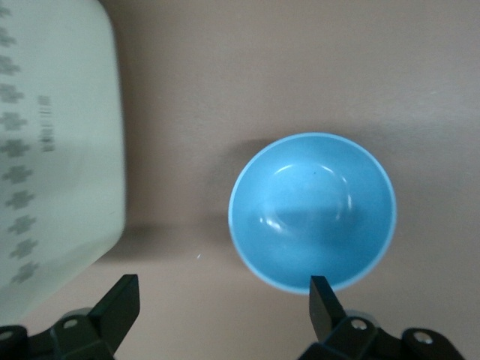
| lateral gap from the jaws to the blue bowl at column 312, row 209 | 7.8cm right |
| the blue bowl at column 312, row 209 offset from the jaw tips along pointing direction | 12.0cm |
